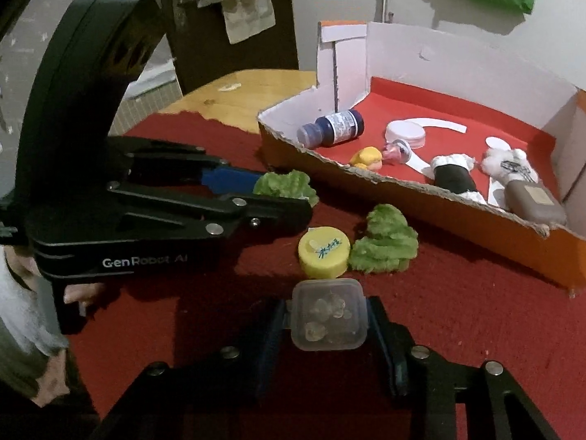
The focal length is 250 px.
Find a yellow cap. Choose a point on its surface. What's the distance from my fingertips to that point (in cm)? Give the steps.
Where the fingertips would meet: at (323, 311), depth ~ 12.9 cm
Yellow cap: at (323, 250), depth ~ 13.2 cm
Forward = object depth - fingertip depth = 13.2 - 12.9 = 0.3 cm
Right of the fingertips ~ 0.0 cm
Down from the fingertips ~ -3.2 cm
Distance = sqrt(forward**2 + right**2 + down**2) = sqrt(0.3**2 + 0.0**2 + (-3.2)**2) = 3.2 cm
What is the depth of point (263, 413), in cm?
9.4
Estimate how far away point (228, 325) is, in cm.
12.2
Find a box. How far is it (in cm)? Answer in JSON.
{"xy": [387, 70], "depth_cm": 25.2}
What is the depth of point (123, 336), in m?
0.115
